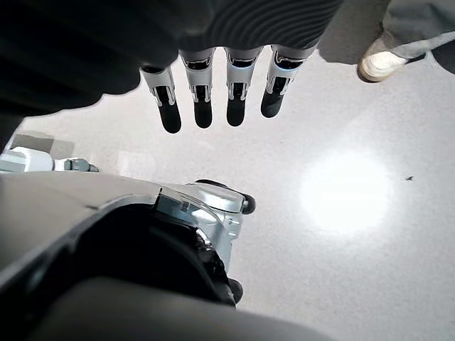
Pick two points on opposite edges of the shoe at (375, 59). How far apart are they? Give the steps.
True size: about 9.0 cm
Opposite edges: (366, 52), (392, 73)
Apparent size = sqrt((392 - 366)^2 + (73 - 52)^2) = 33 px
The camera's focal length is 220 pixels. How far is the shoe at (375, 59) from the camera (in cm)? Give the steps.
Depth = focal length * true size / apparent size = 220 * 9.0 / 33 = 60.0 cm
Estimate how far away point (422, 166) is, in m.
0.534
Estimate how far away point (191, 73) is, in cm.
12.5
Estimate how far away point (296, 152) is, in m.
0.612
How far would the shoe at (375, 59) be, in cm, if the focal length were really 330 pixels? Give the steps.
Depth = focal length * true size / apparent size = 330 * 9.0 / 33 = 90.0 cm
